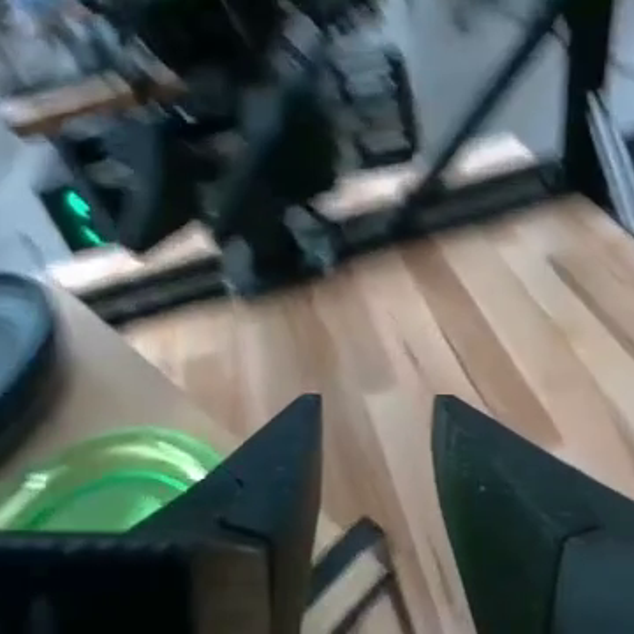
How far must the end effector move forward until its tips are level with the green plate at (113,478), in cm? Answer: 14.7 centimetres
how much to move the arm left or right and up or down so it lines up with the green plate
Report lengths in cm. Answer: Left: 12.1 centimetres, down: 11.8 centimetres
